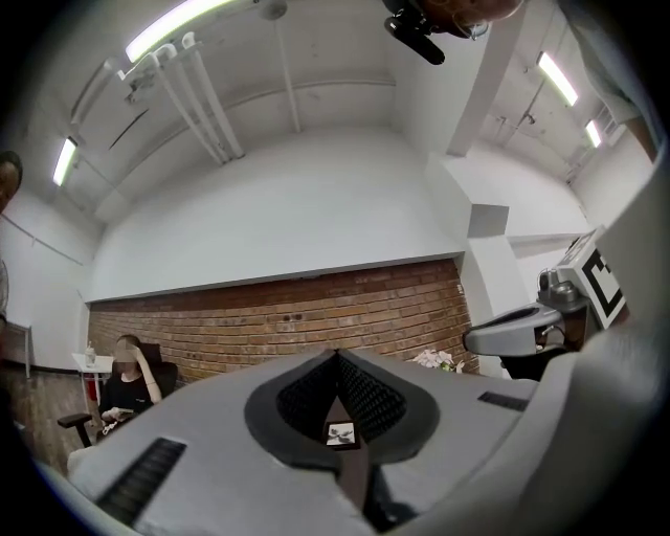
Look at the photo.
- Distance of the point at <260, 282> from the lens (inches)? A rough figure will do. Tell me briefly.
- Looks like 35 inches.
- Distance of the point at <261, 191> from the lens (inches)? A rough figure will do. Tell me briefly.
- Looks like 43 inches.
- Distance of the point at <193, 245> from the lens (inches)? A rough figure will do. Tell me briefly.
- Looks like 37 inches.
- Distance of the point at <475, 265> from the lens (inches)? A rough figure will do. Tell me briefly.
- Looks like 30 inches.
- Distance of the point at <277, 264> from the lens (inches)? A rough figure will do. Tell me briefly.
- Looks like 34 inches.
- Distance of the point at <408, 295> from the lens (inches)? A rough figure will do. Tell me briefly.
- Looks like 35 inches.
